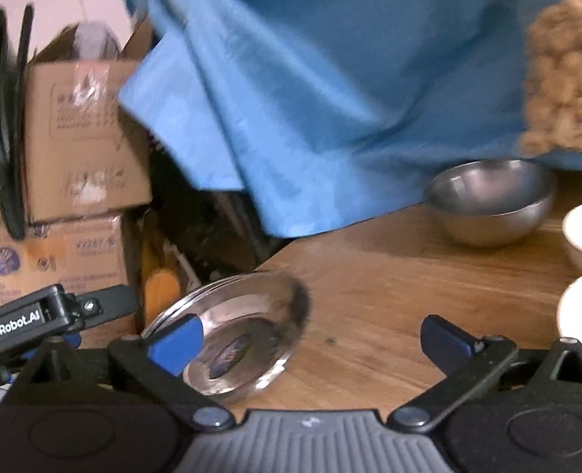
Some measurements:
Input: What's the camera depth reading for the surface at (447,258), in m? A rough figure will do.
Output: 0.27
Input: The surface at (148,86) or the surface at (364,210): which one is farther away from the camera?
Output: surface at (364,210)
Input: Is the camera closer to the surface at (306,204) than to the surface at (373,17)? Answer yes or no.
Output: No.
